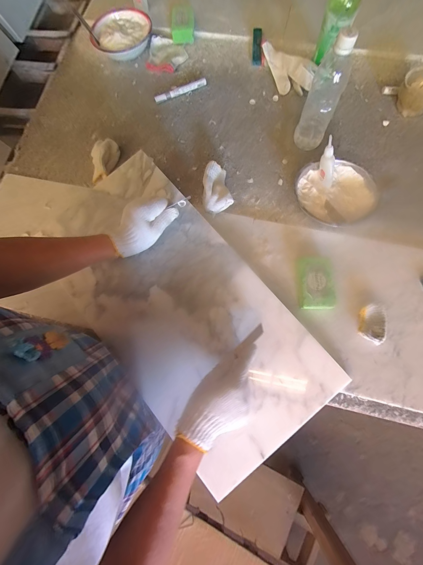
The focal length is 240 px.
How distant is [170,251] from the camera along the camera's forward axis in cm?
46.9

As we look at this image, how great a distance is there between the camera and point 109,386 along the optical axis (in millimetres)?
266

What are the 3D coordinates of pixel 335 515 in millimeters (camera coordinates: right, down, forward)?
(517, 968, 990)

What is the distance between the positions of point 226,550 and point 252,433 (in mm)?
285

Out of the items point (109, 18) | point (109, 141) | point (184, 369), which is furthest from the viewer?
point (109, 18)

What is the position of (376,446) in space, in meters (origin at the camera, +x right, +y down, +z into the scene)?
(0.714, 0.709, 1.031)

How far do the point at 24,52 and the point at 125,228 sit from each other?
1.92 m

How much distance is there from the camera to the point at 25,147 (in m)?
0.59

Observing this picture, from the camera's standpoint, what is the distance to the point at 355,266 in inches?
18.31

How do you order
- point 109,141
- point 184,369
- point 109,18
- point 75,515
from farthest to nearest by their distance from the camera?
point 109,18 → point 109,141 → point 184,369 → point 75,515

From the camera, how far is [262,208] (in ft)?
1.73

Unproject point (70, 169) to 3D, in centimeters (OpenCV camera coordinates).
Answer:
(-34.1, -27.2, 57.4)

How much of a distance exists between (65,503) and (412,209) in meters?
0.70

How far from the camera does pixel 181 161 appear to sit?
22.43 inches

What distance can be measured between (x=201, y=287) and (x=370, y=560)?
4.494 feet

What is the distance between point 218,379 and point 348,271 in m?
0.32

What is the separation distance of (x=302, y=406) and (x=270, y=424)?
0.06 meters

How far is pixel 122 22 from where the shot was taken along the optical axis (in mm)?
631

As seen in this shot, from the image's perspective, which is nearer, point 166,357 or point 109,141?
point 166,357

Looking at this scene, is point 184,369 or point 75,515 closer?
point 75,515

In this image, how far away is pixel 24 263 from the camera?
338 mm

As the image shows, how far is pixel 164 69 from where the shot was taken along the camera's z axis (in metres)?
0.63

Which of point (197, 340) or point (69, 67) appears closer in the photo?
point (197, 340)
